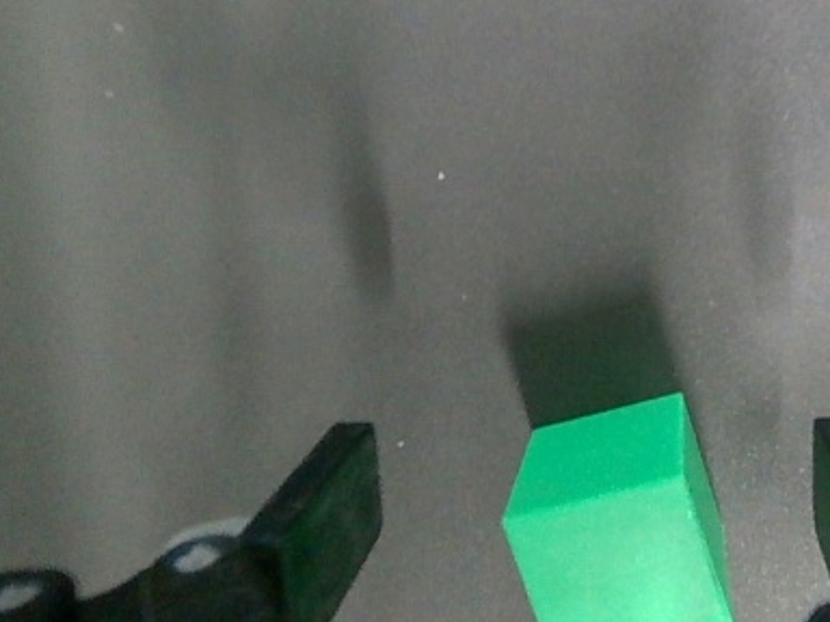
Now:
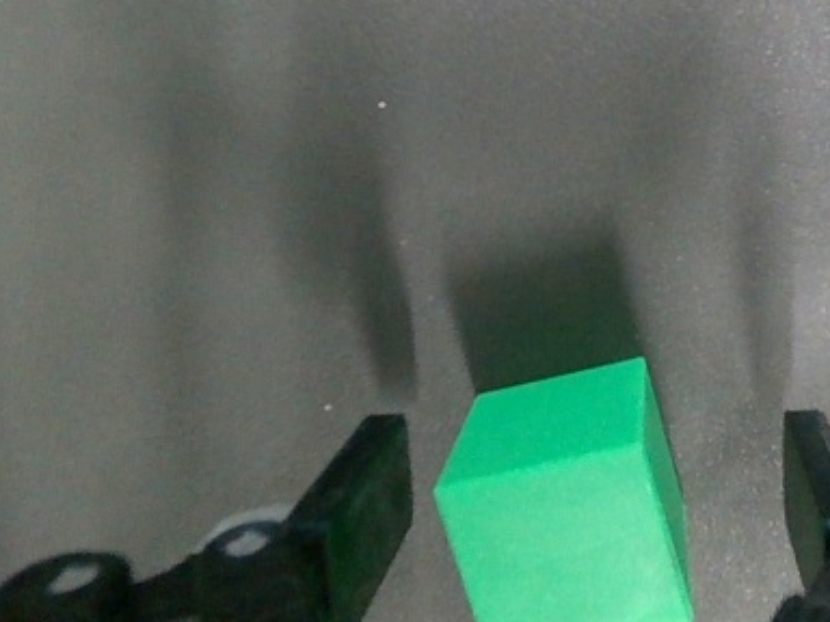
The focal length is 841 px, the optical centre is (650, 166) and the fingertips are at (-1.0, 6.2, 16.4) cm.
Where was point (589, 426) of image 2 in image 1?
[636, 459]
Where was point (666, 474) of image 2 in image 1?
[706, 499]
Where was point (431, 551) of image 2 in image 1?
[496, 572]
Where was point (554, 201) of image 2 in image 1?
[588, 233]
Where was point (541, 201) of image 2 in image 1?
[576, 235]
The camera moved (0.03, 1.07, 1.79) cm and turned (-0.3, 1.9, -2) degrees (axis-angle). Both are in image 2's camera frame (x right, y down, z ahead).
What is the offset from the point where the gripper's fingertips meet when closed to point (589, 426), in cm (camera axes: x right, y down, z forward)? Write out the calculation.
Same point in image 1: (636, 459)
Lens distortion: small
Without the rotation = (636, 459) rotated by (0.3, -1.9, 2) degrees = (598, 453)
Disparity in y = 453 - 426 = 27 px
Pixels from centre = 453 - 166 = 287 px
Depth = (focal length · move down - pixels from centre · move ahead) / disparity = (841 · 1.07 - 287 · 1.79) / 27 = (899.87 - 513.73) / 27 = 386.14 / 27 = 14.3 cm
Right of the camera = (x - centre x) · depth / focal length = (589 - 650) · 14.3 / 841 = -1.0 cm
Down from the camera = (y - centre y) · depth / focal length = (426 - 166) · 14.3 / 841 = 4.4 cm
From the fingertips = (right, down, depth) - fingertips = (-1.0, 4.4, 14.3) - (-1.0, 6.2, 16.4) = (0.0, -1.8, -2.1) cm
Would the fingertips close on that exact spot? no
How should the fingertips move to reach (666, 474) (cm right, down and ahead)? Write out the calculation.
Same point in image 1: (706, 499)
Lens distortion: small, but there's too little parallax to triangulate reliably
Depth ≈ 15.2 cm
Right of the camera = (x - centre x) · depth / focal length = (666 - 650) · 15.2 / 841 = 0.3 cm
Down from the camera = (y - centre y) · depth / focal length = (474 - 166) · 15.2 / 841 = 5.6 cm
From the fingertips = (right, down, depth) - fingertips = (0.3, 5.6, 15.2) - (-1.0, 6.2, 16.4) = (1.3, -0.6, -1.2) cm
Would the fingertips close on that exact spot? yes
